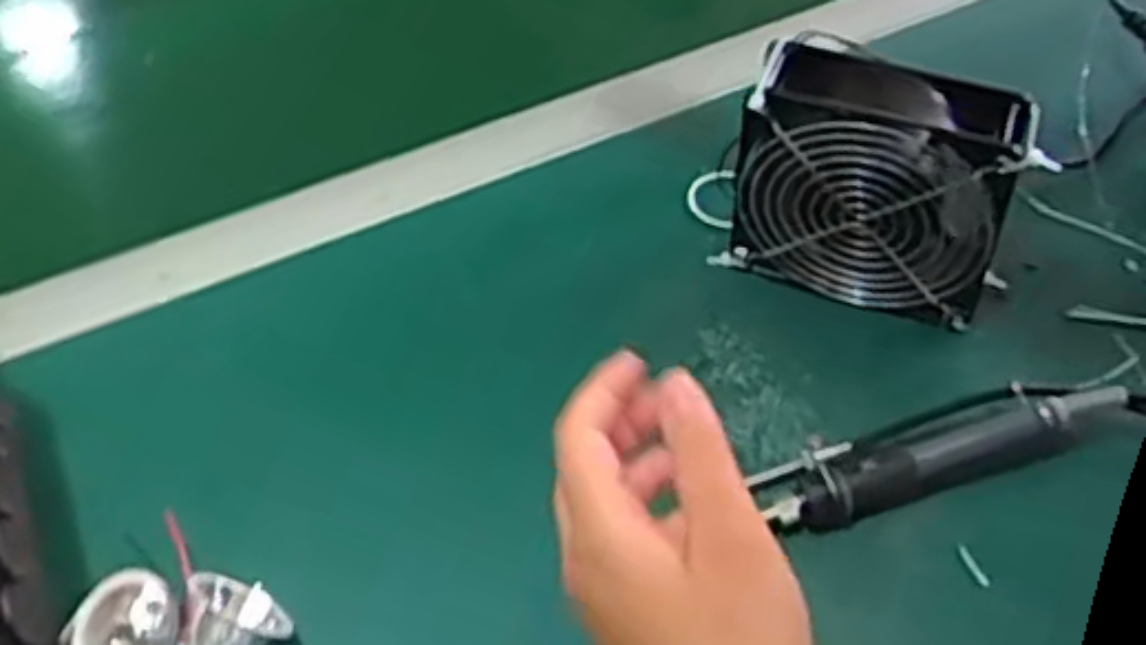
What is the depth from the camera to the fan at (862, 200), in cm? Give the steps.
Opposite edges: (735, 144), (1006, 220)
Real size across the line of sight ≈ 13.3 cm
Apparent size = √((1006 - 735)² + (220 - 144)²) = 281 px
Focal length ≈ 1240 px
Depth = focal length × real size / apparent size = 1240 × 13.3 / 281 = 58.7 cm
